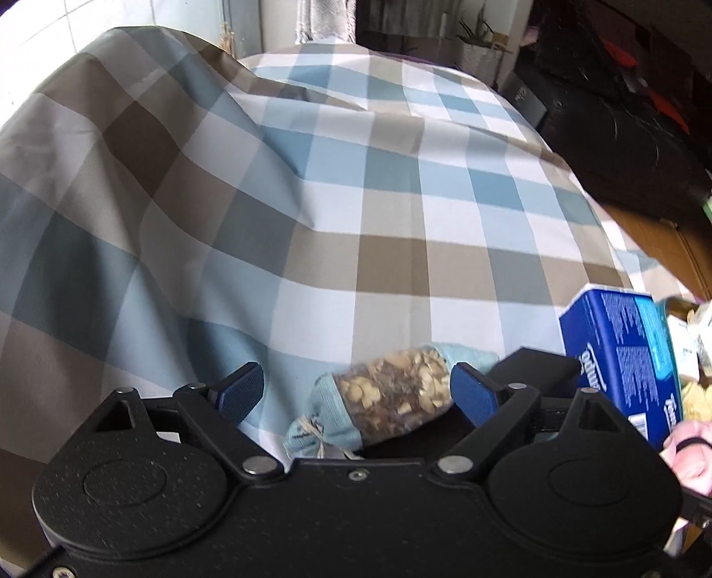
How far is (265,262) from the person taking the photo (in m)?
0.255

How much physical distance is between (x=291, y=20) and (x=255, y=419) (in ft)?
4.014

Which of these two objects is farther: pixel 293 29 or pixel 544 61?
pixel 293 29

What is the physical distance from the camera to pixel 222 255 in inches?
9.19

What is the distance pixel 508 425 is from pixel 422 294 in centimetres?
20.2

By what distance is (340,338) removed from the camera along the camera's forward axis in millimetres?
246

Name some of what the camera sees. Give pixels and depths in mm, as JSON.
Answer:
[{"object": "herb sachet", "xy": [392, 394], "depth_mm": 176}]

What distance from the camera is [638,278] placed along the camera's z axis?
1.227 feet

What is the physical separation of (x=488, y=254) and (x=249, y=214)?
0.713 ft

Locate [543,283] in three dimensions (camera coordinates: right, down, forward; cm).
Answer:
(17.6, -0.6, 28.4)

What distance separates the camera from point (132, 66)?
173 millimetres

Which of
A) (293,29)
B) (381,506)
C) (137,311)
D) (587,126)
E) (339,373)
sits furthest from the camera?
(293,29)

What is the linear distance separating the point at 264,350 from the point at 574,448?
19.6 centimetres

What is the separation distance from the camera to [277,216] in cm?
27.7

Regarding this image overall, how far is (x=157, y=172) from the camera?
0.194 meters

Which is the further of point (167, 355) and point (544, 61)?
point (544, 61)

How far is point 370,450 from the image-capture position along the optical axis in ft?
0.576

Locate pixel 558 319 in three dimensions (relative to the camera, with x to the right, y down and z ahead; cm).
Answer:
(18.2, 2.7, 26.3)
